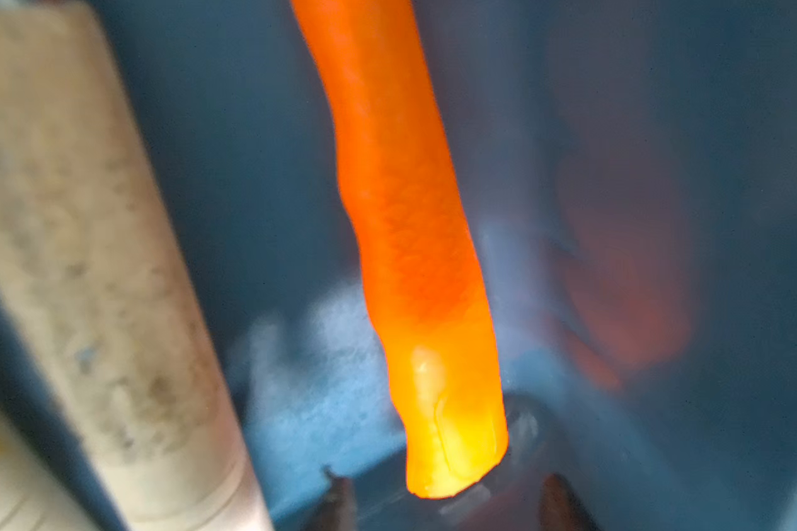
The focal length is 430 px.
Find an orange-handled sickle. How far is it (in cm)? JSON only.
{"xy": [424, 290], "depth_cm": 8.8}
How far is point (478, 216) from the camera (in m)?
0.095
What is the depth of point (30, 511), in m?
0.076
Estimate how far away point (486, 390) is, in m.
0.108
